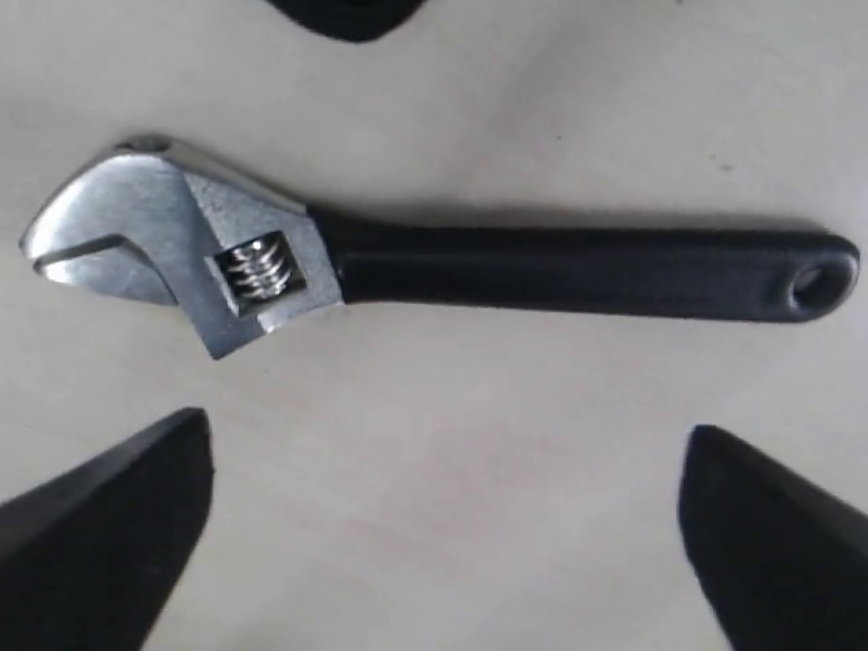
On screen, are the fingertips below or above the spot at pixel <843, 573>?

above

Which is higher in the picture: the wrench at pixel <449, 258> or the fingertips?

the wrench at pixel <449, 258>

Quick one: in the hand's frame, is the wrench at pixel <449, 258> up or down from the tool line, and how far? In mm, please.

up: 29 mm

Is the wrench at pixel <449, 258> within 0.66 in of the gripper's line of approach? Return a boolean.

false

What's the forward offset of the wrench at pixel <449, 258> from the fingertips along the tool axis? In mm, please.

around 44 mm

